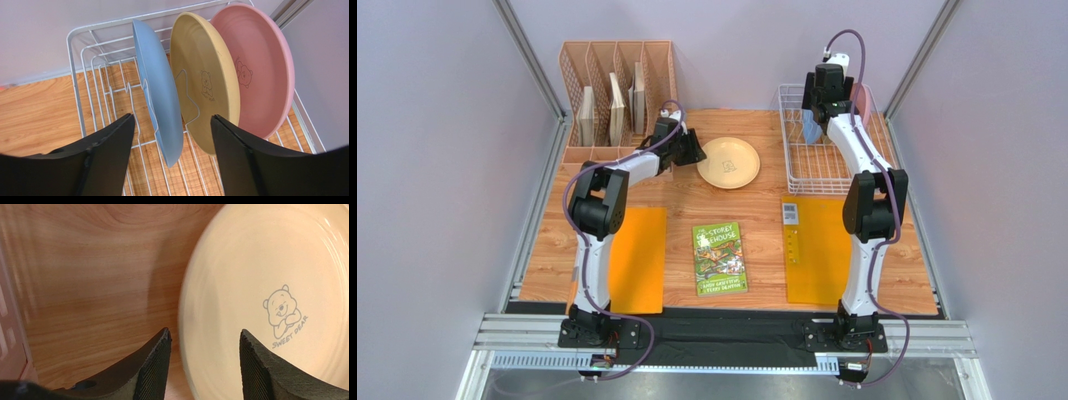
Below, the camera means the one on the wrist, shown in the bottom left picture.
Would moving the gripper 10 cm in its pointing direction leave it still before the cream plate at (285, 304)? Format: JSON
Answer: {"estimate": false}
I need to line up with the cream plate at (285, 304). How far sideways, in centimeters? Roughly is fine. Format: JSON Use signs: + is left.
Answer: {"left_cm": -7}
